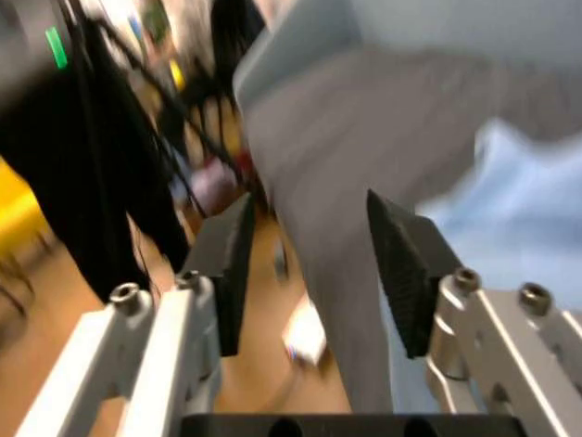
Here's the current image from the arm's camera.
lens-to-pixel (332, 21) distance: 1.30 metres.
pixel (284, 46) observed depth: 1.34 metres.
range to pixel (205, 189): 1.50 metres.
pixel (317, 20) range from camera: 1.30 metres.
